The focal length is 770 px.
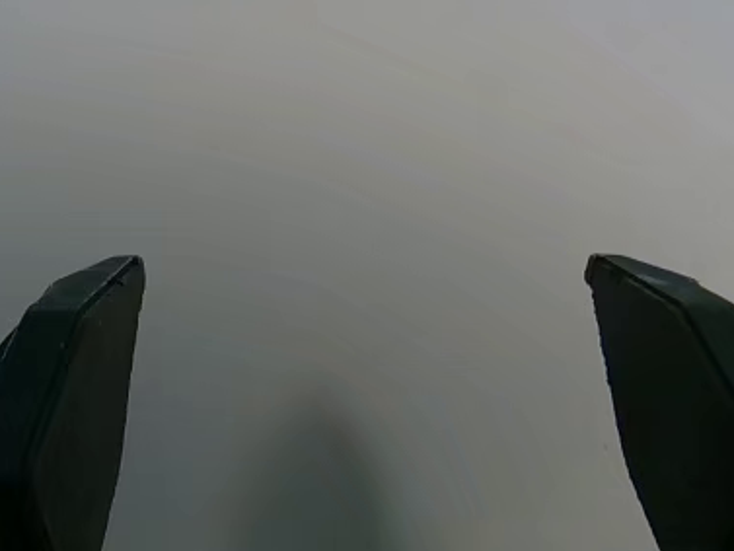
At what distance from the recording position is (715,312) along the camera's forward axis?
0.099 metres

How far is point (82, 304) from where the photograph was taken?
0.324 feet

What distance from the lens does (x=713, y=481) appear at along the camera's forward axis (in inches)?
3.53

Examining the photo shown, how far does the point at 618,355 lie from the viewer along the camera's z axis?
0.115 m

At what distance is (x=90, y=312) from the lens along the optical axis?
9.9 cm

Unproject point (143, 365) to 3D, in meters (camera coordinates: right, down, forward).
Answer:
(-0.051, 0.020, 0.172)

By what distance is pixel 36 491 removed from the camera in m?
0.078

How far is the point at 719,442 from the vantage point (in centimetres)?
8.9

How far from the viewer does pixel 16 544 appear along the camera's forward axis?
8.1cm

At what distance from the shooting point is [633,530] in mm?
157
